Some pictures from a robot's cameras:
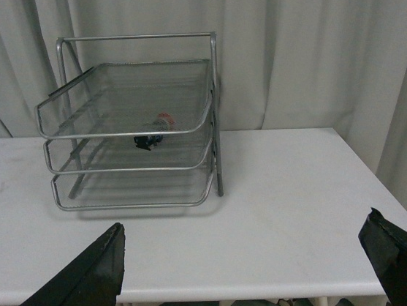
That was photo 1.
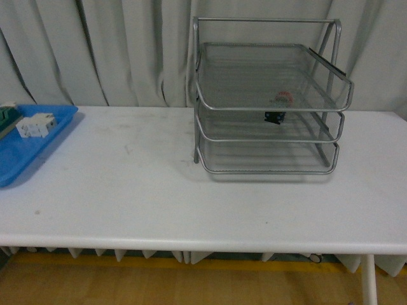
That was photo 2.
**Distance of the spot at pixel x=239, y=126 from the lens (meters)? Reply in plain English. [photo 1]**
The camera is separated from the spot at pixel x=239, y=126 by 0.75m.

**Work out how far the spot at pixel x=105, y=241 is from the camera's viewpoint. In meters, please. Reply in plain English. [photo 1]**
Measured from the camera, the spot at pixel x=105, y=241 is 0.09m away.

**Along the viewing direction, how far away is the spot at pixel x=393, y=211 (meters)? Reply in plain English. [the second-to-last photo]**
The scene depth at the spot at pixel x=393, y=211 is 0.48m.

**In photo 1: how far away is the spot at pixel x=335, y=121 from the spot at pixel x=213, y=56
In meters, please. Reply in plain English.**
The vector from the spot at pixel x=213, y=56 to the spot at pixel x=335, y=121 has a length of 0.42m.

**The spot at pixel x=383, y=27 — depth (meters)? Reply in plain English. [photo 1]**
The camera is separated from the spot at pixel x=383, y=27 by 0.62m.

